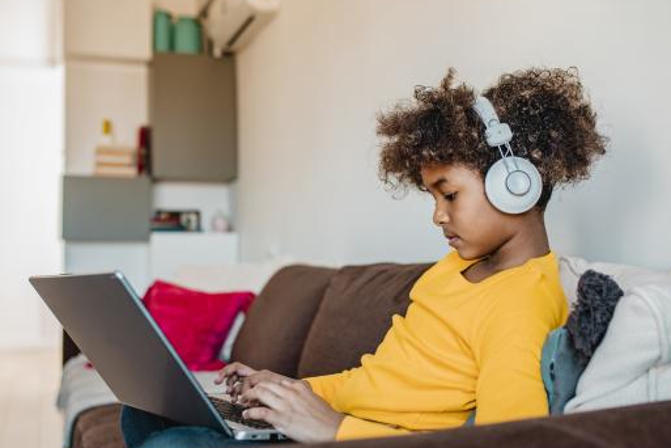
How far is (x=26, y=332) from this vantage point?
663 centimetres

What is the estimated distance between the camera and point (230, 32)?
4.42 m

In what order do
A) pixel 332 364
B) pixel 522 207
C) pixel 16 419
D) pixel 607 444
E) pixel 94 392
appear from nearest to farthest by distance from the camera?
pixel 607 444
pixel 522 207
pixel 332 364
pixel 94 392
pixel 16 419

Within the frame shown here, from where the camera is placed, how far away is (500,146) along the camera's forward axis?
46.1 inches

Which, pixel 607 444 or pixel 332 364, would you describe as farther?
pixel 332 364

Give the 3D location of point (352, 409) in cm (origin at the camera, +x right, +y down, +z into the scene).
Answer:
(3, 30, 127)

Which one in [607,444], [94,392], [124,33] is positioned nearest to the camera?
[607,444]

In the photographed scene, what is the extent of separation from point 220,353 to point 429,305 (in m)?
1.76

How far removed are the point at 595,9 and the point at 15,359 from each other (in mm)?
5634

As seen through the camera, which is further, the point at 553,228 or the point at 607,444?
the point at 553,228

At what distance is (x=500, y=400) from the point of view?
96 cm

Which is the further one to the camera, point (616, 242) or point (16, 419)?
point (16, 419)

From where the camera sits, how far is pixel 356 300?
192 cm

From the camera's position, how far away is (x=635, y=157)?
142 centimetres

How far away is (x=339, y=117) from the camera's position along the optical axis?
2.94m

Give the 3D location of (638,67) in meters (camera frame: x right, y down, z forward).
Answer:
(0.54, -0.28, 1.41)

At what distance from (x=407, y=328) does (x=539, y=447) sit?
0.71 m

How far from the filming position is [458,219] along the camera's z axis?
121cm

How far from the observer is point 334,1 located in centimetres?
302

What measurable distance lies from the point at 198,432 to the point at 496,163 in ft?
1.85

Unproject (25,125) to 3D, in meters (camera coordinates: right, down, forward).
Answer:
(-2.61, -0.83, 6.65)

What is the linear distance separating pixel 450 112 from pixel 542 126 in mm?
140

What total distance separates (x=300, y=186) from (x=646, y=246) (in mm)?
2184
